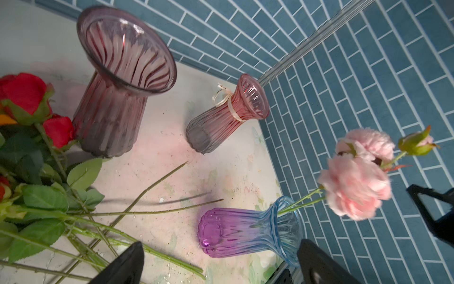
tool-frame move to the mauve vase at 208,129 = 0.026 m left / 0.040 m down / 0.328 m forward
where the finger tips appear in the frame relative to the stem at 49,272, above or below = above
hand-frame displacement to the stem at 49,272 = 0.236 m left / 0.145 m down / 0.069 m forward
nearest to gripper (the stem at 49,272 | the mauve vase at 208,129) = stem
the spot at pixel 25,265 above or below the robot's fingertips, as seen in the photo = below
